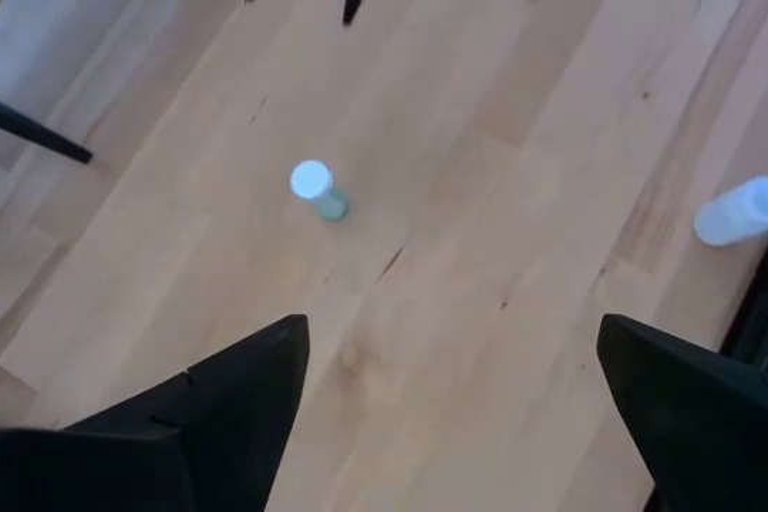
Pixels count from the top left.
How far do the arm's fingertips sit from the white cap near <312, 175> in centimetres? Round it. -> 22 cm away.
